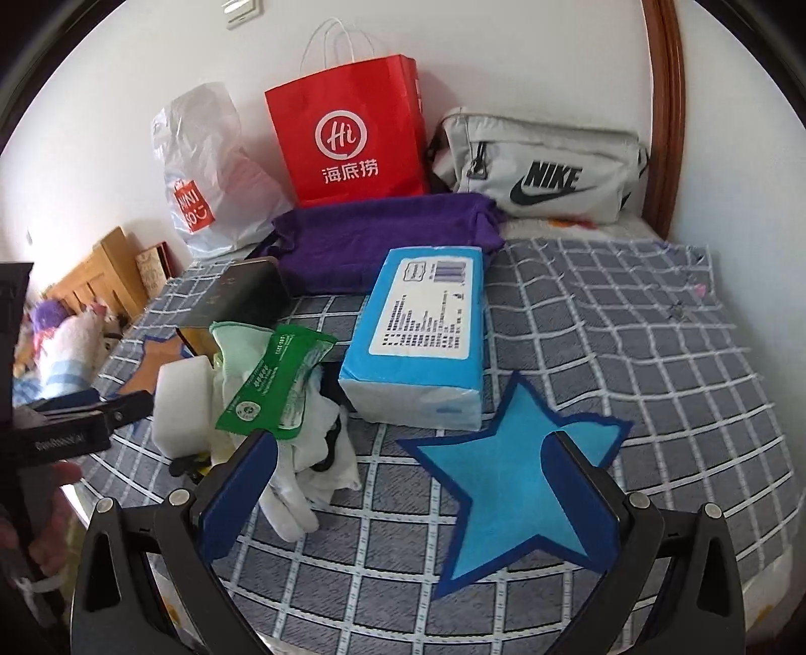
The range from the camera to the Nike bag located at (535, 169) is 37.7cm.
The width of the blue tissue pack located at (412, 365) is 8.7cm.
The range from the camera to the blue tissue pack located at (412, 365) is 18.8cm.
